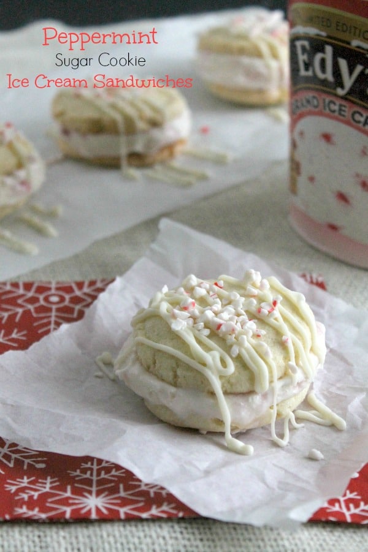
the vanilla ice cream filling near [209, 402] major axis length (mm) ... 69
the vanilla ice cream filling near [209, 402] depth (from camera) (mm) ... 401
